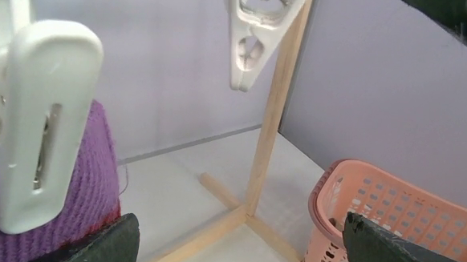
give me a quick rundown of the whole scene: A wooden frame stands on a pale floor, with a pinkish plastic basket to the right. On the left, a white plastic piece sits in front of purple fuzzy fabric, and another white piece hangs in from the top. Dark gripper tips show along the bottom edge.
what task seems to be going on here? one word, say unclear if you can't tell Unclear
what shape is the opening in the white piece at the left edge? It's a long, narrow slot.
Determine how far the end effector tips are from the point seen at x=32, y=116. 0.092 metres.
